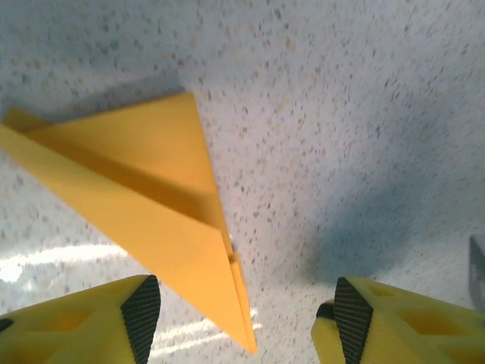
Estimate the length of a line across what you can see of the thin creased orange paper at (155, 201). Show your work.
Actual size ≈ 6.9 cm
Endpoints: (120, 245), (204, 141)
Apparent size = sqrt((204 - 120)^2 + (245 - 141)^2) = 134 px
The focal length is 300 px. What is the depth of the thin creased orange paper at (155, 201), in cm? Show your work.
Depth = focal length * actual size / apparent size = 300 * 6.9 / 134 = 15.4 cm
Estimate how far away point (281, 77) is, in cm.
16.6
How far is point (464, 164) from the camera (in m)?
0.286
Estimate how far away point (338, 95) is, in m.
0.188
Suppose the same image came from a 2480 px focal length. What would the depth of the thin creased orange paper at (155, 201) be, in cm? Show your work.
Depth = focal length * actual size / apparent size = 2480 * 6.9 / 134 = 127.7 cm
